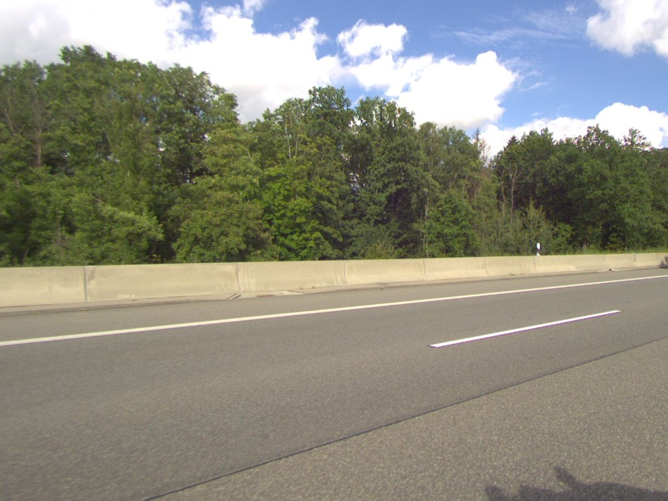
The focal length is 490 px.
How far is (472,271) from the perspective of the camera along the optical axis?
18.7m

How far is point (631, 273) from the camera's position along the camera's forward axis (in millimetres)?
21532

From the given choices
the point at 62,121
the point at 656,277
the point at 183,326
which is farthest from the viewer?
the point at 62,121

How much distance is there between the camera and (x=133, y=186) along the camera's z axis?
42.1m

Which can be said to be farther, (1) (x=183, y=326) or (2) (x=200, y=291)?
(2) (x=200, y=291)

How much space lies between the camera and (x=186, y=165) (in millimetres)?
62568

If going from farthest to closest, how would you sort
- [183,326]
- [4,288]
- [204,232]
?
1. [204,232]
2. [4,288]
3. [183,326]

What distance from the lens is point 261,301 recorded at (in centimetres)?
1196

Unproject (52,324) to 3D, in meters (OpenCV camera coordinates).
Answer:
(-4.75, 1.21, 8.98)

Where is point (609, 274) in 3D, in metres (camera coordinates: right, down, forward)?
(12.20, 1.05, 20.82)

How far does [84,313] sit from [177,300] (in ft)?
6.64

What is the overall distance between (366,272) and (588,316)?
765 centimetres

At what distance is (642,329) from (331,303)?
20.7ft

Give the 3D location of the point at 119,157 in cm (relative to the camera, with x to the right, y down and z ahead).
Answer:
(-1723, -726, 4170)

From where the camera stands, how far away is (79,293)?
11314 millimetres

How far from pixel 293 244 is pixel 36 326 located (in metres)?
38.7

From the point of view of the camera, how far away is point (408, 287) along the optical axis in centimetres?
1532

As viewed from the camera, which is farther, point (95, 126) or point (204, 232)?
point (95, 126)

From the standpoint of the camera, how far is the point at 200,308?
10.9 metres

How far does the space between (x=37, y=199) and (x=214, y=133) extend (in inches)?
634

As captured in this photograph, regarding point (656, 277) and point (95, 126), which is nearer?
point (656, 277)

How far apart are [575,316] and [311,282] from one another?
24.7ft

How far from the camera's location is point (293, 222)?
4761 cm
